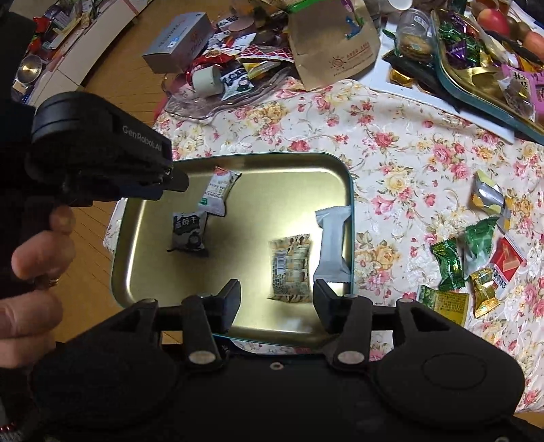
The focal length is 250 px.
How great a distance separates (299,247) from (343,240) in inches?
1.89

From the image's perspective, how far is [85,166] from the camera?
9.1cm

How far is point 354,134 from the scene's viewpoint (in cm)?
29.4

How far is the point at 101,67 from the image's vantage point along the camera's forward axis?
1.156 meters

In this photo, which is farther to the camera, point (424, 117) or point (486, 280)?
point (424, 117)

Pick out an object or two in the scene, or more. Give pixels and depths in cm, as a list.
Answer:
- plain white packet [331,244]: 25.0 cm
- patterned nut packet [291,267]: 26.7 cm
- white hawthorn packet [217,192]: 30.2 cm
- gold metal tray [149,244]: 32.4 cm
- dark blueberry packet [190,231]: 29.0 cm

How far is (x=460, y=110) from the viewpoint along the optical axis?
24.5cm

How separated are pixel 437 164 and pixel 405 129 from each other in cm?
5.9

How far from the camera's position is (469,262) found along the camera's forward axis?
0.694 feet

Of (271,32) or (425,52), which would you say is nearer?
(425,52)

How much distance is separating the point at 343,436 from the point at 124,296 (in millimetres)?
352

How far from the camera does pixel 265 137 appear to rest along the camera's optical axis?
0.321 metres

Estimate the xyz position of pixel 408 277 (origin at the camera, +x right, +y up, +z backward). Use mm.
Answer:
(139, -58, -243)

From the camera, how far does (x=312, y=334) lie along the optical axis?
251mm

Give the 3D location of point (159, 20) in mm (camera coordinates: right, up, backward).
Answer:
(-782, 1331, -1121)

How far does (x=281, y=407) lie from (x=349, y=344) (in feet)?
0.091

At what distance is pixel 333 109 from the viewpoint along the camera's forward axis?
289mm

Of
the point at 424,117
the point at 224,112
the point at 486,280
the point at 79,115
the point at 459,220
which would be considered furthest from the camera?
the point at 224,112
